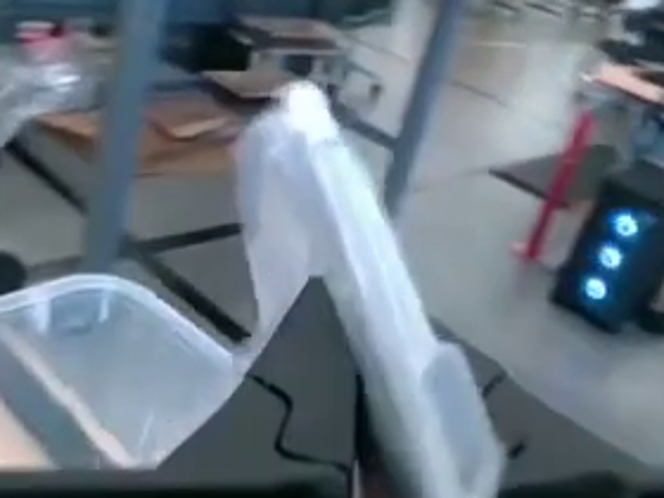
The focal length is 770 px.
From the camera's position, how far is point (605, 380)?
2.257 metres

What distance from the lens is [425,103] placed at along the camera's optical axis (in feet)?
7.468

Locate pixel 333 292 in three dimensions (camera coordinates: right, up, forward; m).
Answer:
(0.000, -0.005, 0.098)

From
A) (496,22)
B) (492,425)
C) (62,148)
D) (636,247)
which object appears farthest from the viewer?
(496,22)

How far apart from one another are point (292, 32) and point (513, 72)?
220.6cm

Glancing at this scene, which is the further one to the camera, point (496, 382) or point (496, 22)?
point (496, 22)

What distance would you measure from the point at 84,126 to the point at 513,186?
2.212 meters

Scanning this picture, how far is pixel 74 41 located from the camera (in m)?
1.945

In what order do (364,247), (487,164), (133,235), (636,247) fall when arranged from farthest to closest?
1. (487,164)
2. (636,247)
3. (133,235)
4. (364,247)

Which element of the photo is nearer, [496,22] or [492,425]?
[492,425]

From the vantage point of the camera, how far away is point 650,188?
2.493 m

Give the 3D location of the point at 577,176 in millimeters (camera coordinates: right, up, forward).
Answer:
(909, 276, 2941)

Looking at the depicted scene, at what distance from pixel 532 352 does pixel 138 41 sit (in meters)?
1.428

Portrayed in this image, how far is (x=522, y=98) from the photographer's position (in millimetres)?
4208

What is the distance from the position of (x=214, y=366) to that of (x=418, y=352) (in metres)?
0.329

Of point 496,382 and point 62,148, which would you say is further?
point 62,148

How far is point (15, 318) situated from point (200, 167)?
1531 mm

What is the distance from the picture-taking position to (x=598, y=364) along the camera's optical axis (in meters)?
2.328

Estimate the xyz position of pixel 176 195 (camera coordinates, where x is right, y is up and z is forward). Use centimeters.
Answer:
(-49.0, 16.9, 238.1)

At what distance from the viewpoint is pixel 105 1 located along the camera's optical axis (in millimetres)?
2007

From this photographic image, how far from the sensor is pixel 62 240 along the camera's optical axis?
2.063 meters

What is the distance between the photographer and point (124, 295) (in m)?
0.408

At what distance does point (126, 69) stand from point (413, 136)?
1.056 metres
